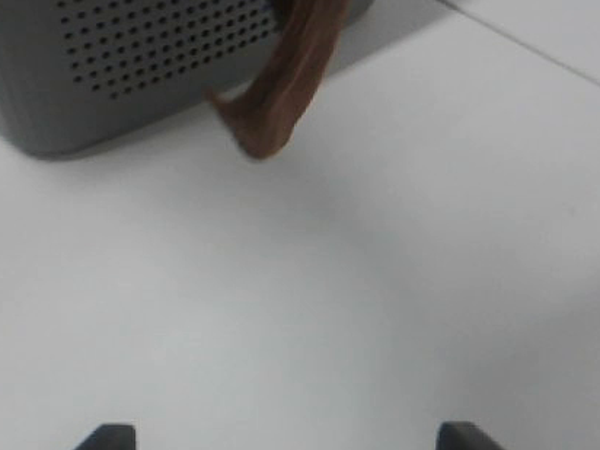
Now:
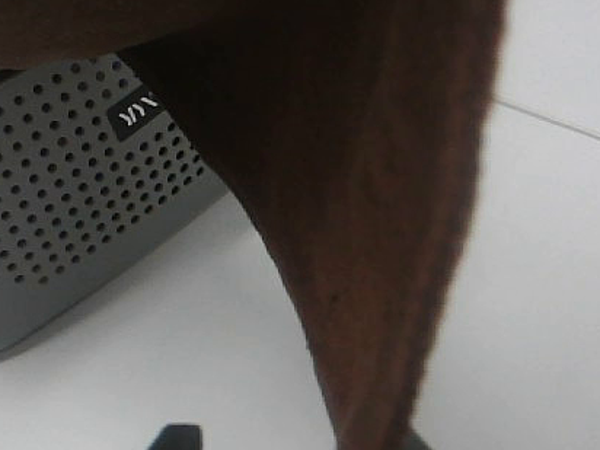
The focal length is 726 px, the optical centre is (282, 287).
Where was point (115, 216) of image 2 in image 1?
[180, 56]
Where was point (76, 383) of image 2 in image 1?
[125, 186]
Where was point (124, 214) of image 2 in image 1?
[187, 57]
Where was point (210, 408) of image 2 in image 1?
[229, 220]
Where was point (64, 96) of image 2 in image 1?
out of view
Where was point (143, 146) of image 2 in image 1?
[213, 1]
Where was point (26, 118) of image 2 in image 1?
out of view
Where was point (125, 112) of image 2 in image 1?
out of view
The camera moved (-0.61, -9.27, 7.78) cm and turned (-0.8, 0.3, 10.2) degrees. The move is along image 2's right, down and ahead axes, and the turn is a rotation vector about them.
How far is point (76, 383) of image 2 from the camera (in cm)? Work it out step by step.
Same point in image 1: (125, 186)
Lens distortion: small
Without the rotation = (125, 186) rotated by (0.8, -0.3, -10.2) degrees = (104, 205)
Disparity in y = 205 - 383 = -178 px
Pixels from centre = 205 - 287 = -82 px
Depth = (focal length * move down - pixels from centre * move ahead) / disparity = (726 * (-9.27) - (-82) * 7.78) / (-178) = (-6730.02 - (-637.96)) / (-178) = -6092.06 / (-178) = 34.2 cm
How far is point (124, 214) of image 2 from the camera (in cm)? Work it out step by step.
Same point in image 1: (187, 57)
Lens distortion: small
Without the rotation = (187, 57) rotated by (0.8, -0.3, -10.2) degrees = (142, 67)
Disparity in y = 67 - 214 = -147 px
Pixels from centre = 67 - 287 = -220 px
Depth = (focal length * move down - pixels from centre * move ahead) / disparity = (726 * (-9.27) - (-220) * 7.78) / (-147) = (-6730.02 - (-1711.6)) / (-147) = -5018.42 / (-147) = 34.1 cm
